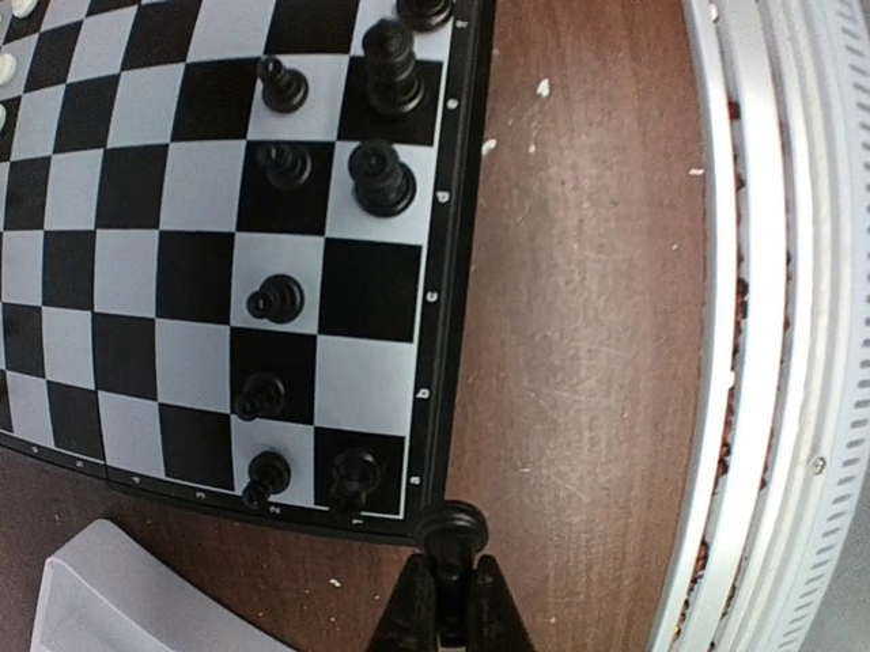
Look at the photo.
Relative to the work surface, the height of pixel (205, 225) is 0.7 in.
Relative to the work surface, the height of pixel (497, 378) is 0.0 in.
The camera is 6.3 in above the work surface.
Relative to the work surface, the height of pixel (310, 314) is 0.7 in.
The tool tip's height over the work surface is 3.0 in.
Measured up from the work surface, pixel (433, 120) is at 0.7 in.
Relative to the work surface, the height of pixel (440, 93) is 0.7 in.
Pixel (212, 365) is 0.7 in above the work surface.
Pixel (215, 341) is 0.7 in above the work surface.
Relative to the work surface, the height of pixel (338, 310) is 0.7 in.
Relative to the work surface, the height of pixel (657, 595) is 0.0 in.
